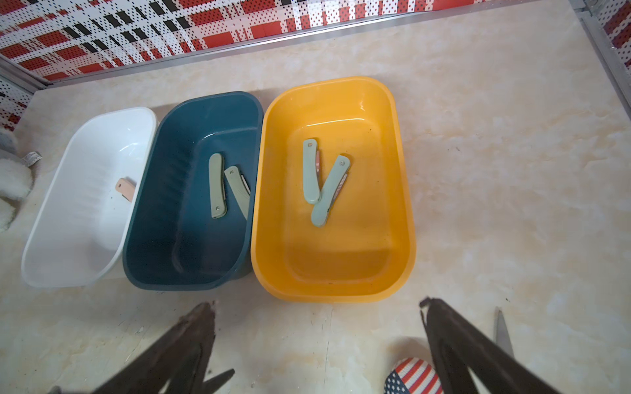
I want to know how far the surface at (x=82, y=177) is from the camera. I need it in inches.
around 14.5 inches
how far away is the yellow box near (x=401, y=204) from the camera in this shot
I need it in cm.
around 23.2 centimetres
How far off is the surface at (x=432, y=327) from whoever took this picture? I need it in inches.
around 3.4 inches
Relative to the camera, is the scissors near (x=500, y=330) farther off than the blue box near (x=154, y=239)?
nope
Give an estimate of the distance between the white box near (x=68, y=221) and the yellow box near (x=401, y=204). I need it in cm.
around 49.5 centimetres
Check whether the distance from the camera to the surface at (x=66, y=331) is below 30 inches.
yep
